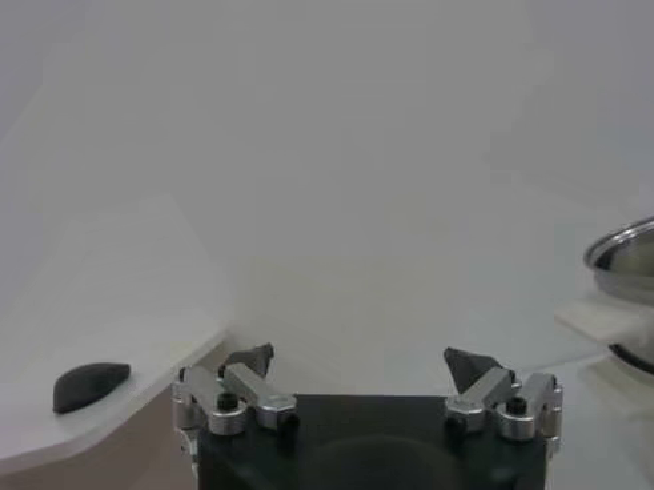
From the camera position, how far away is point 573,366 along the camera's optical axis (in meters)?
0.630

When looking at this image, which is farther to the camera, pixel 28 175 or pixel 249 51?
pixel 28 175

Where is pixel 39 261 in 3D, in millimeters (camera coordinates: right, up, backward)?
(-479, -28, -742)

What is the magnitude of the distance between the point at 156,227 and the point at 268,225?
183 millimetres

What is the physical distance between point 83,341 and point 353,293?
470mm

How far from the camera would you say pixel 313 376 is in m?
0.724

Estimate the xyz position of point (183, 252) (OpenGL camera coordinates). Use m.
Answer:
(-0.232, -0.012, -0.715)

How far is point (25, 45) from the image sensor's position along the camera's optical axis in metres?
0.687

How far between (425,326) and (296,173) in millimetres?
314

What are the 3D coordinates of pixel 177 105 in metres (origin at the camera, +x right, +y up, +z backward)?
(-0.229, 0.214, -0.681)

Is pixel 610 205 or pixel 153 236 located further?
pixel 153 236

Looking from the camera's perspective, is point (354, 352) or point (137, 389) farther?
point (354, 352)

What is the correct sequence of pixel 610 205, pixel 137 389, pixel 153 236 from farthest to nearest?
pixel 153 236 → pixel 610 205 → pixel 137 389

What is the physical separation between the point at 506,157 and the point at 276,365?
0.489 m

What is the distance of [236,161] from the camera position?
0.684 m

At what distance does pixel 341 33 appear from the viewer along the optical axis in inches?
25.22

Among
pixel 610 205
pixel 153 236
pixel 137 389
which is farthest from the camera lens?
pixel 153 236

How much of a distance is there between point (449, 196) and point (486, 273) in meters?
0.133

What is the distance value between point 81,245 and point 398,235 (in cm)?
51.7

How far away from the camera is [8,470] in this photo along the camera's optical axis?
0.415 metres

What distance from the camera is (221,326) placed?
72.7 cm

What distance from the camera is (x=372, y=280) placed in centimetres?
68.9

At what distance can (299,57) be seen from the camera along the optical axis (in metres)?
0.652
